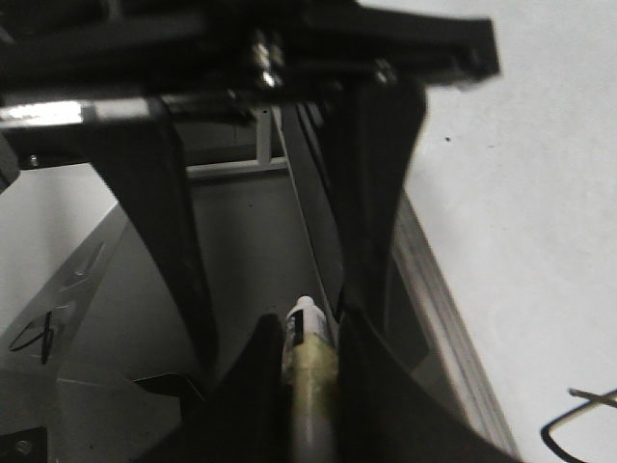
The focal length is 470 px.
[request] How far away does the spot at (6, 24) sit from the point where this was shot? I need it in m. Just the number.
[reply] 0.128
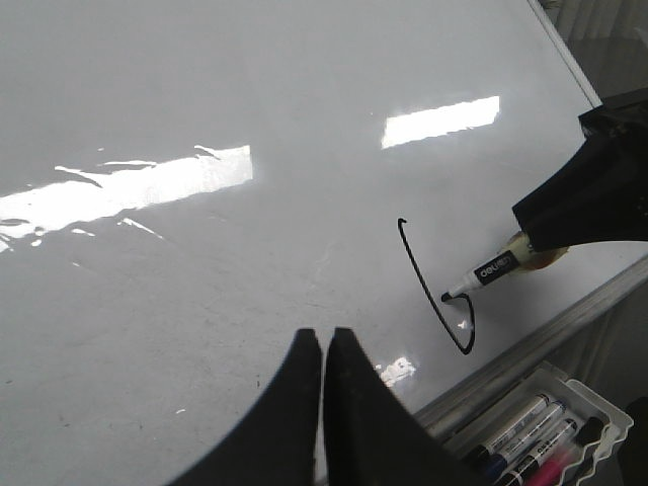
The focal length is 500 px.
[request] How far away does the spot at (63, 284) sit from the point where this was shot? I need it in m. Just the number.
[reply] 0.249
